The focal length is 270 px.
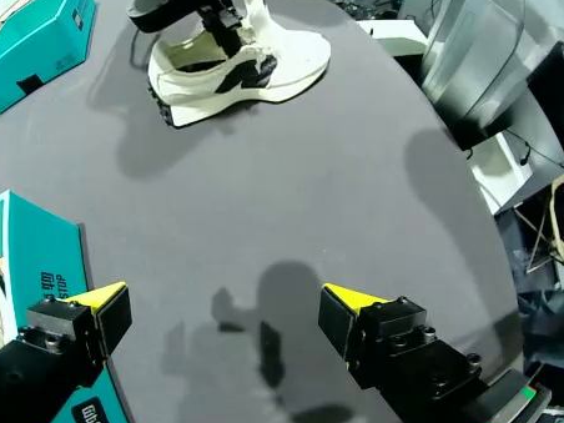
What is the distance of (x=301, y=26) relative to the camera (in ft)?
1.460

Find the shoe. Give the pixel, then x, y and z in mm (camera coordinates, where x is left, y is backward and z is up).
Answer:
(238, 71), at (51, -307, 182)

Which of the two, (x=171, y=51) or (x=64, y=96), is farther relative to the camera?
(x=64, y=96)

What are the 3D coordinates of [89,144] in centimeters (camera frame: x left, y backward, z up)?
(30.6, -33.2, 10.6)

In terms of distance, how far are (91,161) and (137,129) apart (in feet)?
0.299

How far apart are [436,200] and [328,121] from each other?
0.201 metres

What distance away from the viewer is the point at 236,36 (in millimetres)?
269

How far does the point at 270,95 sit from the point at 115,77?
0.997 ft

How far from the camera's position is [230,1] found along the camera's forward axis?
20.7 centimetres

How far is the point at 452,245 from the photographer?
1.080 feet

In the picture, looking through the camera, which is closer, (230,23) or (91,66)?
(230,23)

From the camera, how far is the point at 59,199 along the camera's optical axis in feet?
0.983

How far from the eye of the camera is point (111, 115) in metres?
0.351

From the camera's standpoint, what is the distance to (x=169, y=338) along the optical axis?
0.266 m

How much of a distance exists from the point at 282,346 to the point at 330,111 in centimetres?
32.8

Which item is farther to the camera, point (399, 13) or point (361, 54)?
point (399, 13)

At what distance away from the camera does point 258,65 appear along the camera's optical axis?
31.8 cm

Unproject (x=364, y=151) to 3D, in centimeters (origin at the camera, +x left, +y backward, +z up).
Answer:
(-12.1, -36.1, 8.3)
